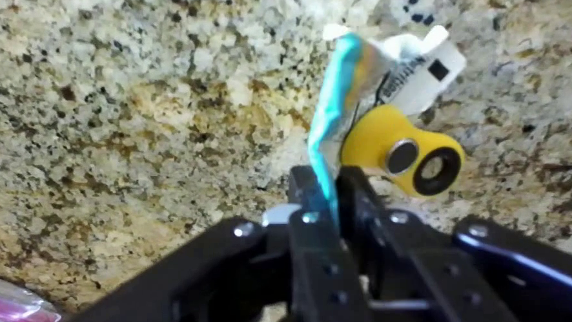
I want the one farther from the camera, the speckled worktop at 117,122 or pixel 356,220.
Probably the speckled worktop at 117,122.
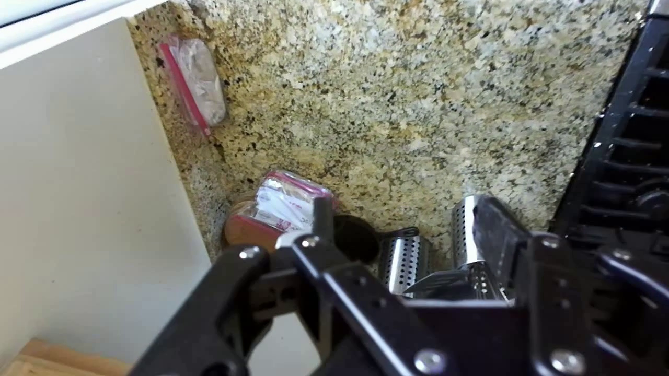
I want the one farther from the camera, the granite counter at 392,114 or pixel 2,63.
Probably the granite counter at 392,114.
